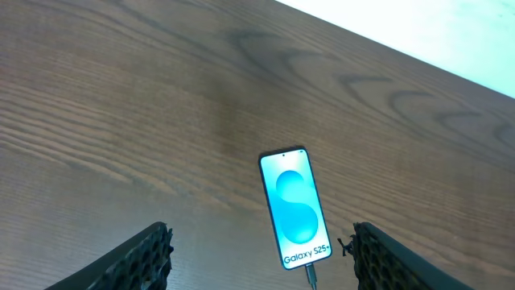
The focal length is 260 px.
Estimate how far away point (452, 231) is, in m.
0.43
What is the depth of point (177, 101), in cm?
36.7
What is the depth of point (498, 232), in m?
0.45
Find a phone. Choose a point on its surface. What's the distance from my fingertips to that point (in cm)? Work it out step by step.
Where the fingertips would meet: pixel (256, 237), depth ≈ 9.5 cm
Phone: pixel (301, 233), depth ≈ 35.9 cm
Ahead = object depth - fingertip depth = 35.9 - 9.5 = 26.4 cm
Right of the fingertips ≈ 5.9 cm
Down from the fingertips ≈ 8.7 cm
Straight-line distance = √(ahead² + right² + down²) = √(26.4² + 5.9² + 8.7²) = 28.4 cm
